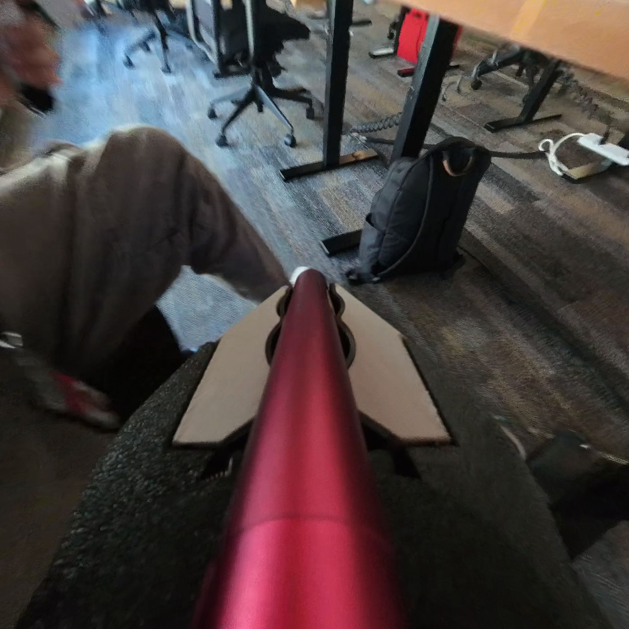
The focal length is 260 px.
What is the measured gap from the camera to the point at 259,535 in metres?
0.044

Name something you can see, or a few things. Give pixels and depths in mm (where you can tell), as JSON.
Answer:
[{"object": "white power strip", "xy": [599, 149], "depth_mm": 1253}, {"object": "black table leg", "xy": [418, 85], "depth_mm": 697}, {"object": "office chair", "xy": [255, 67]}]

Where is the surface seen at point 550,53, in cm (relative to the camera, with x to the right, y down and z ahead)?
(17.4, -19.2, 19.4)

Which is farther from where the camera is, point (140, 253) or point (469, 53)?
point (469, 53)

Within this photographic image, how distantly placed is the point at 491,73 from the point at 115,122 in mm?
2904

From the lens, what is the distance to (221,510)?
0.048m

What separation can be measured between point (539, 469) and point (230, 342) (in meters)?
0.923

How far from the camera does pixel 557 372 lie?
82.3cm

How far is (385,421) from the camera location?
0.221 feet

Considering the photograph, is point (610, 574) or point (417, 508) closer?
point (417, 508)

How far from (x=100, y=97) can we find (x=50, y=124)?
447mm

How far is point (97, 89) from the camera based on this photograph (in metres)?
1.977

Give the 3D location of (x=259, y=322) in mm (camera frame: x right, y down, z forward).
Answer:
(-21, 3, 103)

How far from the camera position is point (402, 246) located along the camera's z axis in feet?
2.784

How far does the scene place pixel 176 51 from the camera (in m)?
2.466

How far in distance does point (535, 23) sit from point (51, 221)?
0.461 m

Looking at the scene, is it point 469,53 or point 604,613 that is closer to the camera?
point 604,613

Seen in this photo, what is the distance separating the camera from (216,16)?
3.569ft
